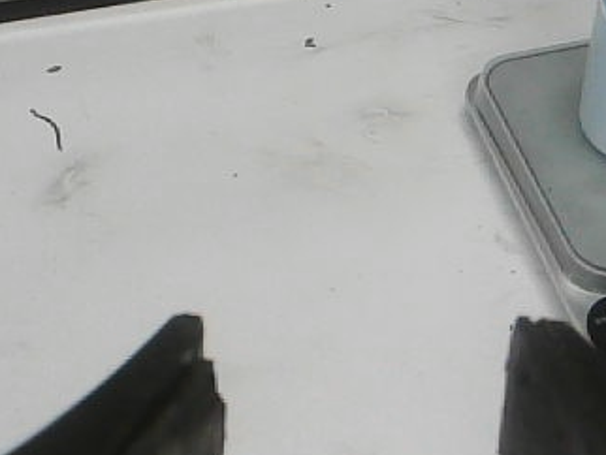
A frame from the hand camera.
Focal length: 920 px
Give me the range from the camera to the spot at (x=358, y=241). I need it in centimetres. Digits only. 46.5
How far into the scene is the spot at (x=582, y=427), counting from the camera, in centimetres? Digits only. 9.5
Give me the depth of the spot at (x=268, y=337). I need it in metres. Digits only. 0.434
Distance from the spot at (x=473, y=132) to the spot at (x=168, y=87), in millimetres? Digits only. 173
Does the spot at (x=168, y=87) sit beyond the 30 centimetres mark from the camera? Yes.
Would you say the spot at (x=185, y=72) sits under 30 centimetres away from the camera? No.
